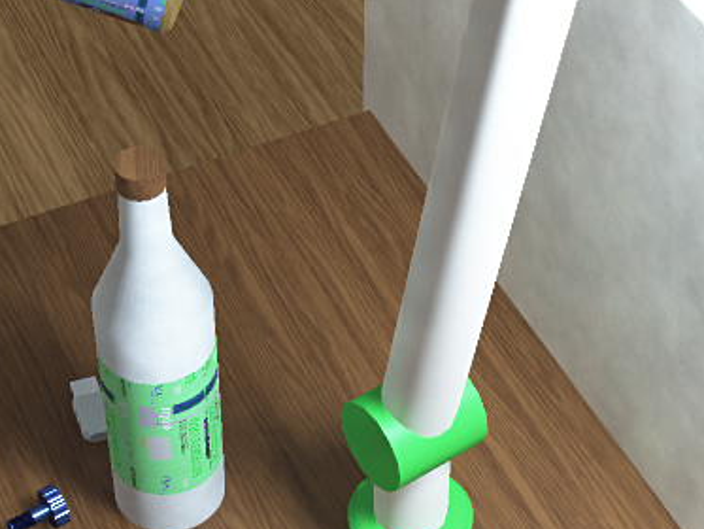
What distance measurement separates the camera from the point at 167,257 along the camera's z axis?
1.220m

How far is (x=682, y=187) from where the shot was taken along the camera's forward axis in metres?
1.221

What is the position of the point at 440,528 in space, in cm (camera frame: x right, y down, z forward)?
(5.8, 17.2, 132.7)

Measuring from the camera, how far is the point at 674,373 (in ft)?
4.290

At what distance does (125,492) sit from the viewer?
1353mm

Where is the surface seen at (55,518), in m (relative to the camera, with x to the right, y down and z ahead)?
(-0.198, 0.170, 1.352)

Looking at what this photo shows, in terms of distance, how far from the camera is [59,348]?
1485 mm

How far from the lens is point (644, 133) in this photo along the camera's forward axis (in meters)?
1.243

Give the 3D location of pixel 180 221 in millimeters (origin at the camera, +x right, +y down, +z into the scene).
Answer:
(-134, -33, 1581)

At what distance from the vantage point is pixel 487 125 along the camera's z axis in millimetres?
1009

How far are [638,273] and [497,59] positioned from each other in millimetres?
372

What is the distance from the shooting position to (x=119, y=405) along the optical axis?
1287mm

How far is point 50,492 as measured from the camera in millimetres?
1354
